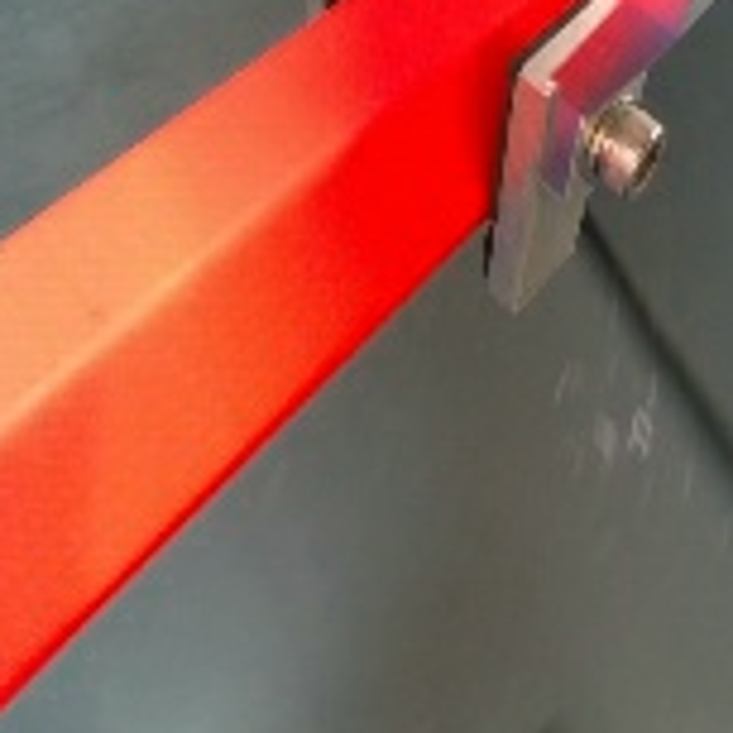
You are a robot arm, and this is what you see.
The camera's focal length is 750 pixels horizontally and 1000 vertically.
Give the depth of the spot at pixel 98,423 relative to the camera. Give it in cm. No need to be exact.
9 cm
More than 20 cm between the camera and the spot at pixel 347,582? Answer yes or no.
Yes
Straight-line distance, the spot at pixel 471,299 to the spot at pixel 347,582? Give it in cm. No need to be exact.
12 cm
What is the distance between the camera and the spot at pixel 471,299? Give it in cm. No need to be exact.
35 cm
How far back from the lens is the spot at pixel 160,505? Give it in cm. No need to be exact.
11 cm
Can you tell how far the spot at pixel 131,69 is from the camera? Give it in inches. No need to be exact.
13 in
